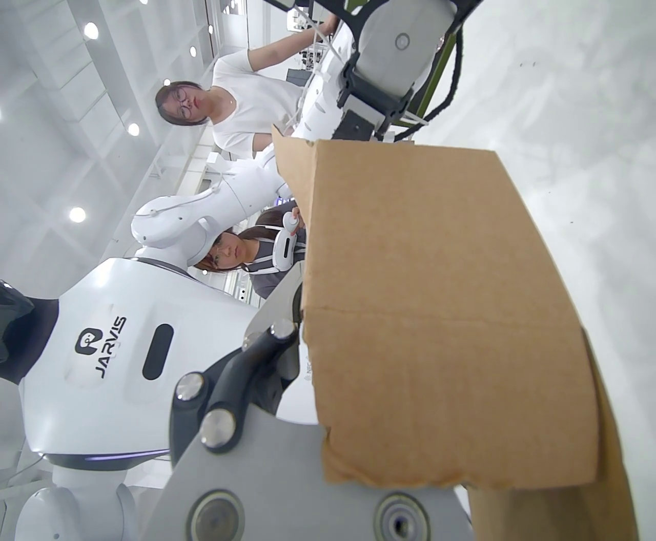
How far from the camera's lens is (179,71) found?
203.01 inches

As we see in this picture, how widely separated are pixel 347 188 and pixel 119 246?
18.484 feet

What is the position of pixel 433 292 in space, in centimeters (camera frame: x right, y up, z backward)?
(3.0, -0.9, -6.4)

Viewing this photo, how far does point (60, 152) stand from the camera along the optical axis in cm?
334.5

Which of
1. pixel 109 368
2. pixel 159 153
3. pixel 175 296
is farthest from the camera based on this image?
pixel 159 153

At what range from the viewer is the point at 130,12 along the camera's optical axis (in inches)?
142.72

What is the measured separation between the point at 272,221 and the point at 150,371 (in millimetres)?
749

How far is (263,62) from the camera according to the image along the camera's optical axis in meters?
0.956

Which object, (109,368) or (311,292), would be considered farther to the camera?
(109,368)

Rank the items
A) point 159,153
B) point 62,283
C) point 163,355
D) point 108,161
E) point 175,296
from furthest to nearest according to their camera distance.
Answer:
point 159,153 > point 108,161 > point 62,283 > point 175,296 > point 163,355

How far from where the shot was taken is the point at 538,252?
0.255 feet

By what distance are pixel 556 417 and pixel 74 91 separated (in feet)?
18.301

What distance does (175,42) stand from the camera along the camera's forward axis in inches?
189.19

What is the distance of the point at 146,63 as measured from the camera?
431.4cm

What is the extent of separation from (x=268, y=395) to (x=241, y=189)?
0.472 meters

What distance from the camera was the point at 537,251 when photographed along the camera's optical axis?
0.257ft

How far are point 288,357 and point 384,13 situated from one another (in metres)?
0.191

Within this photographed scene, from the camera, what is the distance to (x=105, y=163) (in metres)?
3.964

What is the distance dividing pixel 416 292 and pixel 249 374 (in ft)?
0.170

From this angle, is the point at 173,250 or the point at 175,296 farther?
the point at 173,250

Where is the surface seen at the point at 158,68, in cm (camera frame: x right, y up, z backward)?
(-329.0, 391.2, -459.1)

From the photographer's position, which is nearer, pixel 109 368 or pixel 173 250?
pixel 109 368

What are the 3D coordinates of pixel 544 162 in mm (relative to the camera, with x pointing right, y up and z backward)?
(254, 112, -255)
